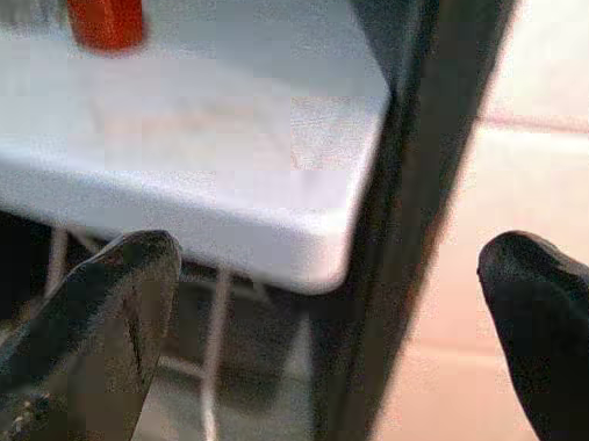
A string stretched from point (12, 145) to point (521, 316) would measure 0.300 m.
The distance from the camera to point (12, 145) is 0.285 m.
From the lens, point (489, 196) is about 0.385 m away.
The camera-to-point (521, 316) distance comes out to 0.085 m.
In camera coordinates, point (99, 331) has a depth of 0.061 m.
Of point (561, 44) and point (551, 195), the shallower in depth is point (561, 44).
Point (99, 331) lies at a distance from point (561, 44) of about 0.342 m.
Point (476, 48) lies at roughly 0.309 m from the camera.
